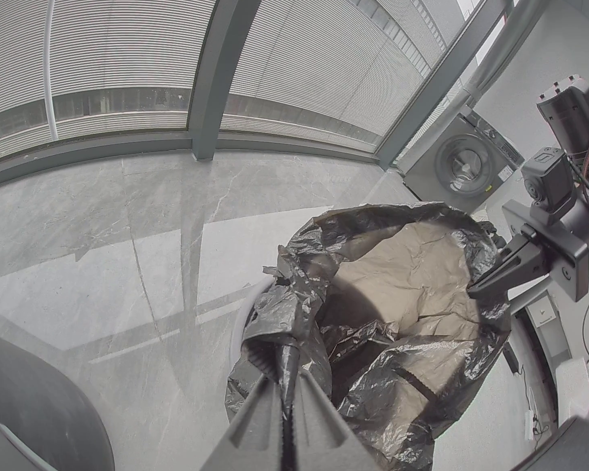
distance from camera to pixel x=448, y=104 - 133.6 cm.
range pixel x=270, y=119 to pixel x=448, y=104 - 149.5 cm.
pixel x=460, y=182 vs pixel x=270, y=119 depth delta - 37.7 cm.
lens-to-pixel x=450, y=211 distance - 15.3 cm.
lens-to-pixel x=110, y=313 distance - 30.6 cm.
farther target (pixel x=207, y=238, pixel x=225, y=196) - Pixel x=225, y=196.
